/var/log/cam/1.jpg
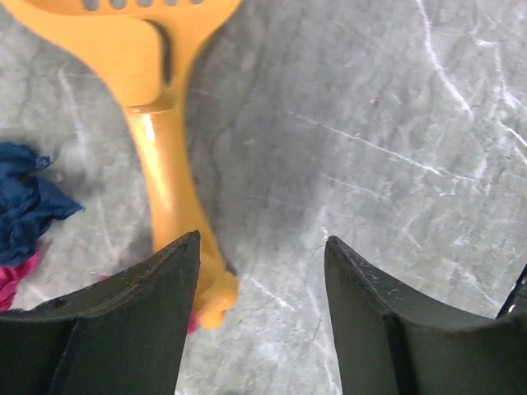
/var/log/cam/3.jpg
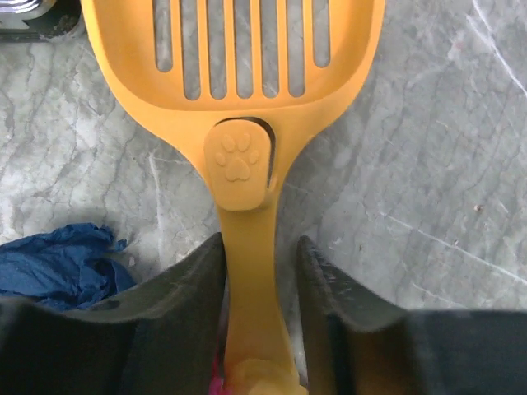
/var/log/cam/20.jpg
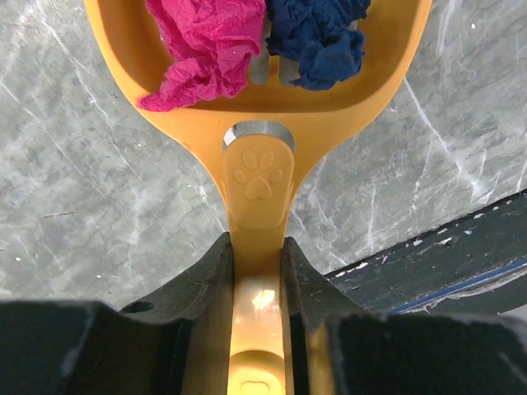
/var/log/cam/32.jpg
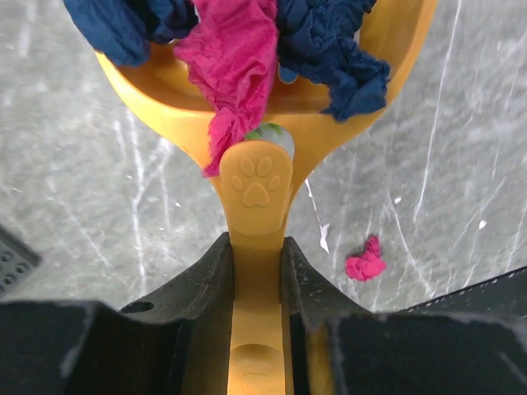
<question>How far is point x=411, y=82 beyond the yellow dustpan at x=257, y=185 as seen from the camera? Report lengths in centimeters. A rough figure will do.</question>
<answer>21 cm</answer>
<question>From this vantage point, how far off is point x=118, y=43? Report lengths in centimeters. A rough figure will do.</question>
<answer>10 cm</answer>
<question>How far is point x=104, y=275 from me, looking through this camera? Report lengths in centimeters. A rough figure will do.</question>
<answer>36 cm</answer>
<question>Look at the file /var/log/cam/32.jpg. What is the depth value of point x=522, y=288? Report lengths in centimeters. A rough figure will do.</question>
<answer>41 cm</answer>
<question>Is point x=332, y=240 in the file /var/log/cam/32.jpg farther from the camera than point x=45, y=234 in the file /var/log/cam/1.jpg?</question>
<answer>yes</answer>
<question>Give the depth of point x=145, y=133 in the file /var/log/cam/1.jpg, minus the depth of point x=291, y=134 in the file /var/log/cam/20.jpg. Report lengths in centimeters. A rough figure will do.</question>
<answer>2 cm</answer>
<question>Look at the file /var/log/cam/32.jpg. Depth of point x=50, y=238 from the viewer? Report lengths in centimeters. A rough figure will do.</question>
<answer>34 cm</answer>
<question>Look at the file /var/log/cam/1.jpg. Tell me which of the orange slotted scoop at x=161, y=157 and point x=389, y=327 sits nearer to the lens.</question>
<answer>point x=389, y=327</answer>
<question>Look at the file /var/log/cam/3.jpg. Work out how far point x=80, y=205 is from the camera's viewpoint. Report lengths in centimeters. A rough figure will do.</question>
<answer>15 cm</answer>
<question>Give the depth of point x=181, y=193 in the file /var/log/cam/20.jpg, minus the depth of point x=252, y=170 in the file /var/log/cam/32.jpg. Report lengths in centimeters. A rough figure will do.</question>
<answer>8 cm</answer>
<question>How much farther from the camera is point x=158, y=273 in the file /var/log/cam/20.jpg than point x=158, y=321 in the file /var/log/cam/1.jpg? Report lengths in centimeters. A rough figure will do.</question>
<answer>12 cm</answer>
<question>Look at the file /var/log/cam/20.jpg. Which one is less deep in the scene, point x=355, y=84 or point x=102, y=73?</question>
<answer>point x=355, y=84</answer>
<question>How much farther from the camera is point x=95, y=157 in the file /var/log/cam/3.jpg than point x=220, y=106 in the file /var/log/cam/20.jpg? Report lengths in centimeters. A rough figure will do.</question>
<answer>4 cm</answer>
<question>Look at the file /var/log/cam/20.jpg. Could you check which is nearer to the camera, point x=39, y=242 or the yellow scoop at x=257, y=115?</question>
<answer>the yellow scoop at x=257, y=115</answer>
